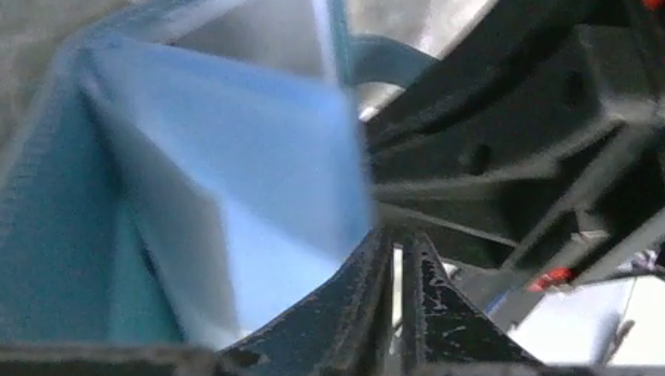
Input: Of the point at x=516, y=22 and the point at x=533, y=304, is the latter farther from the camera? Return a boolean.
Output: True
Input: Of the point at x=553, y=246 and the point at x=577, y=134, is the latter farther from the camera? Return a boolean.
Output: False
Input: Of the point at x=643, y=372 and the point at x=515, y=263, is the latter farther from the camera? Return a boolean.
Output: True
